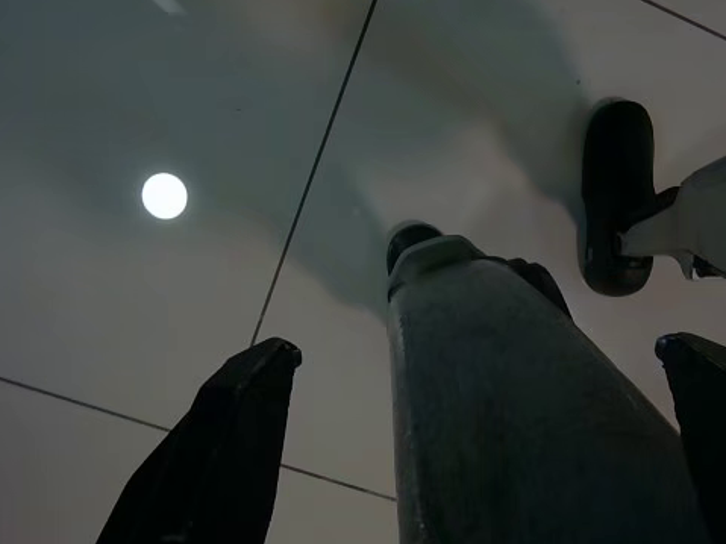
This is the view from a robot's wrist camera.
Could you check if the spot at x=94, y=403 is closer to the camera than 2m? yes
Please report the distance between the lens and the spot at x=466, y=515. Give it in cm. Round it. approximately 11cm
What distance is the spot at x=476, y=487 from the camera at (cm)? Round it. approximately 11cm
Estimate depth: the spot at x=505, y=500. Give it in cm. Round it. approximately 11cm
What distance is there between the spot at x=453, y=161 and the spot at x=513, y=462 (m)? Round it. approximately 0.53m
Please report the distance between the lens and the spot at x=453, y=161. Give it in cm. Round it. approximately 62cm
